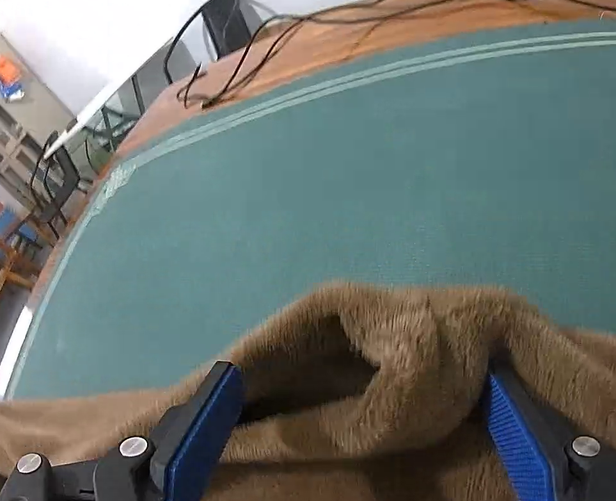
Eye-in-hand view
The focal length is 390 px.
distance from point (391,197) to point (443,231)?
a. 19 millimetres b. 28 millimetres c. 13 millimetres d. 42 millimetres
d

Is it point (373,487) or point (609,425) that's farther from the camera?
a. point (609,425) b. point (373,487)
b

I need to know: is point (114,269) over 200 millimetres from the camera?
a. Yes b. No
a

What's the distance to point (443,231) from the camera position?
a. 189 millimetres b. 282 millimetres c. 626 millimetres d. 420 millimetres
a

Is point (144,323) less than 700 millimetres from the camera?
a. No b. Yes
b

